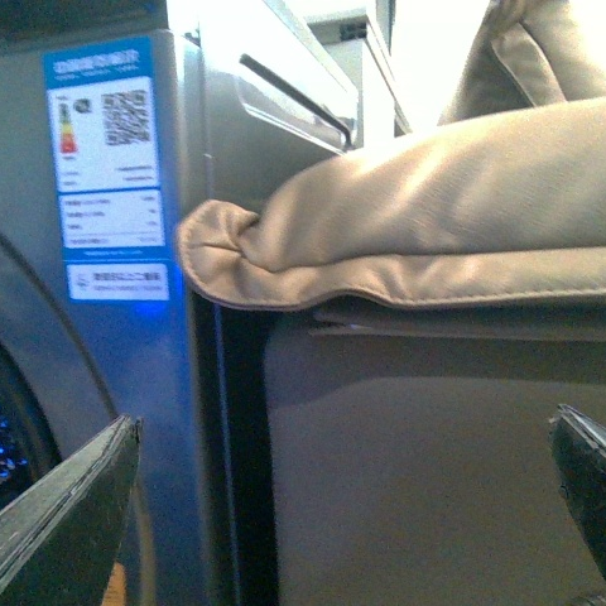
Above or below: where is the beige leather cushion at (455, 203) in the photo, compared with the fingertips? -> Above.
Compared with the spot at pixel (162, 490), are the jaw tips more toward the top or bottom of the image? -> Top.
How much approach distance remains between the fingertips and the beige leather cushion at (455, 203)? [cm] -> Approximately 15.2 centimetres.
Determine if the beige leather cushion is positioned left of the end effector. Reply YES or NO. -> NO.
